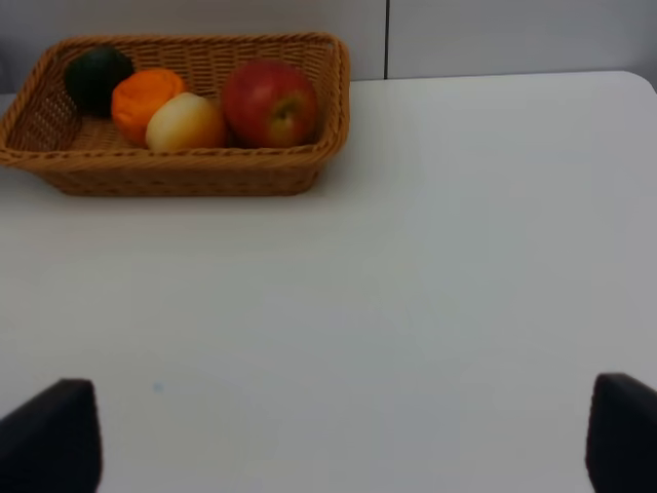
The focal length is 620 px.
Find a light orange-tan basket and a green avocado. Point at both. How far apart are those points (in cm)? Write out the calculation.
Light orange-tan basket: at (186, 178), depth ≈ 53.0 cm
Green avocado: at (95, 75), depth ≈ 59.4 cm
Gap across the image ≈ 14.4 cm
Depth gap = 59.4 − 53.0 = 6.4 cm
Distance = √(gap across the image² + depth gap²) = √(14.4² + 6.4²) = 15.8 cm
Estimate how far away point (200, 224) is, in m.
0.541
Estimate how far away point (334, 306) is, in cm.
47.4
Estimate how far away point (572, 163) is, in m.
0.580
